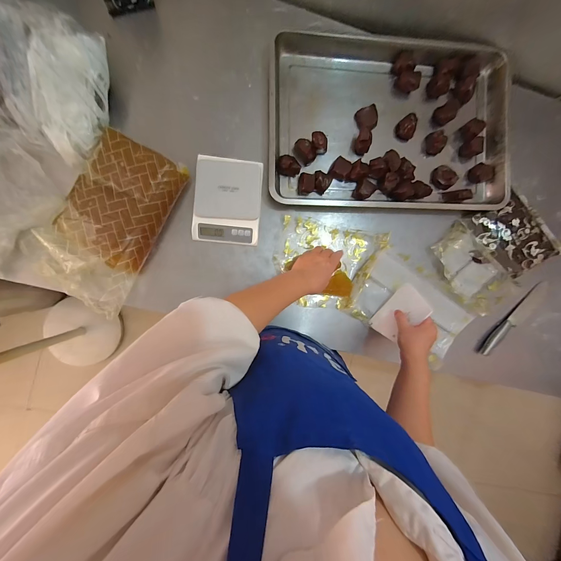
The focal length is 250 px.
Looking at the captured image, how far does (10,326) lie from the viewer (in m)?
1.093

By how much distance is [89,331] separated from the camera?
1.287 metres

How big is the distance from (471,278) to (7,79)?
1.100 metres

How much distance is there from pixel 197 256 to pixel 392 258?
46.5 centimetres

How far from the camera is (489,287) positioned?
0.655m

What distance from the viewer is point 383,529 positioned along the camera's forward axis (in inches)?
6.69

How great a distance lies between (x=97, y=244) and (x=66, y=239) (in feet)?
0.189

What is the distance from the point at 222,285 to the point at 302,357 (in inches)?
12.72

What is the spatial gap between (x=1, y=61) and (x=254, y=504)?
808 millimetres

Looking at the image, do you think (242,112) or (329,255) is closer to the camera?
(329,255)

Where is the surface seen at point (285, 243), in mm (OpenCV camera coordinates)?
(13, -87, 599)

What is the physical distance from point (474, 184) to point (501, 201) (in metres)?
0.074

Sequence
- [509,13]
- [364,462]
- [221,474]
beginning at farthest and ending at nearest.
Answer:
[509,13] > [364,462] > [221,474]

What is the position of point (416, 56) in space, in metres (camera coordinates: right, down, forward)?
(0.331, -0.545, 0.614)

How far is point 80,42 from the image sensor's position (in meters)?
0.483

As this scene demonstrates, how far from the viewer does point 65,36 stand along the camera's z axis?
0.467 meters

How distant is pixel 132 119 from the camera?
625mm

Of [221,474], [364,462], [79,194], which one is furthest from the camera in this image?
[79,194]

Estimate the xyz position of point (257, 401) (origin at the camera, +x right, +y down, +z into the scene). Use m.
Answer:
(-0.021, 0.108, 0.225)

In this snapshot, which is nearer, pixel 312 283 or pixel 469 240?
pixel 312 283

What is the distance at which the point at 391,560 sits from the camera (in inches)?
6.22

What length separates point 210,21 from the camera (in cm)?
60.8

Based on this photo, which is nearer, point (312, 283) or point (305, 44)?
point (312, 283)
